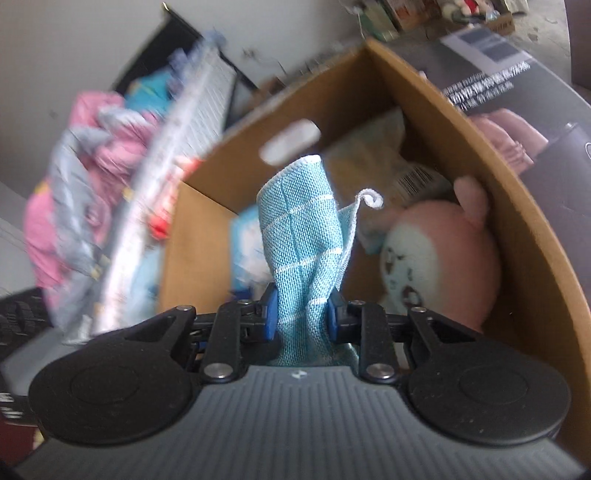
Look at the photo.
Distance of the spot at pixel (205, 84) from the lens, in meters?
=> 1.206
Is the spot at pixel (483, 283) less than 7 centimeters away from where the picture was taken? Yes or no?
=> no
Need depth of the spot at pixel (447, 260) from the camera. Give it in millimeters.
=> 145
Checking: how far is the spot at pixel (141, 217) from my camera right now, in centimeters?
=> 67.6
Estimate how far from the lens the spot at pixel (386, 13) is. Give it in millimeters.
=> 1141
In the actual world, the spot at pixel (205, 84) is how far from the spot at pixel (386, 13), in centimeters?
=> 106.4
